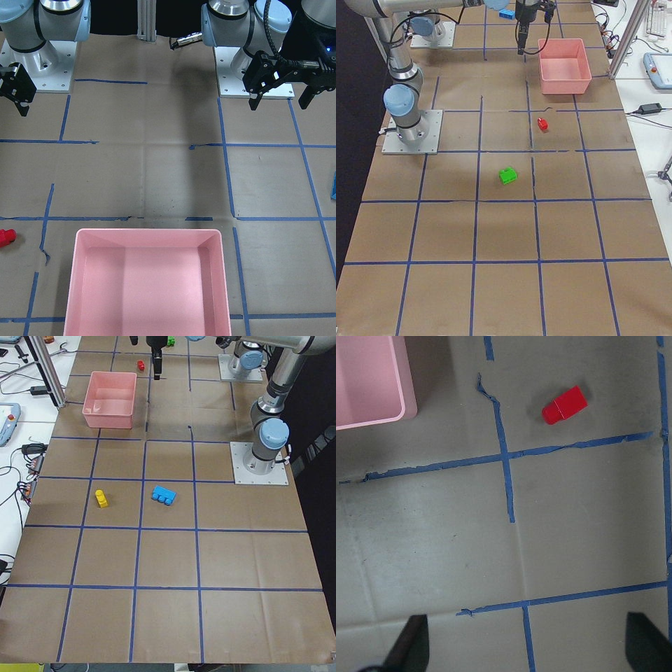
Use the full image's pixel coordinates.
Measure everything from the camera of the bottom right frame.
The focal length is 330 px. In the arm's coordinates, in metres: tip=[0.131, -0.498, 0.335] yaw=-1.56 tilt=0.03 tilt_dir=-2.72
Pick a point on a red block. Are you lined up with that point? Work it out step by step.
Red block: at (565, 405)
Where the gripper would land: (507, 511)
Offset right in the picture: about 0.080 m
Offset up in the picture: about 0.149 m
Picture right, in the arm's axes = (cos(yaw), sin(yaw)) = (cos(-1.56), sin(-1.56)) = (0.011, -1.000)
Picture up, in the arm's axes = (-sin(yaw), cos(yaw)) = (1.000, 0.011)
Move = offset right * picture right + offset up * picture up = 0.080 * (0.011, -1.000) + 0.149 * (1.000, 0.011) = (0.150, -0.078) m
New position = tip + move = (0.131, -0.498) + (0.150, -0.078) = (0.281, -0.576) m
Length of the move = sqrt(0.150^2 + (-0.078)^2) = 0.169 m
Lined up (within 0.02 m)? 0.169 >= 0.02, so no
